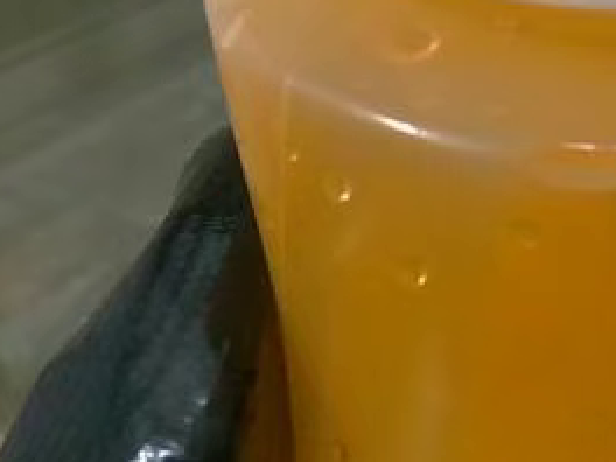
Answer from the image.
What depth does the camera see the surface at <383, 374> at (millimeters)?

Around 66 mm

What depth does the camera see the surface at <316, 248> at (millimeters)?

Around 63 mm

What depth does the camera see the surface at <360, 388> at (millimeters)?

Around 68 mm

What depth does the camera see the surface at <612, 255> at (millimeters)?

Around 56 mm

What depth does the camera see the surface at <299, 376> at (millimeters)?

Around 71 mm

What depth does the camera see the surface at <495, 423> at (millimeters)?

Around 66 mm

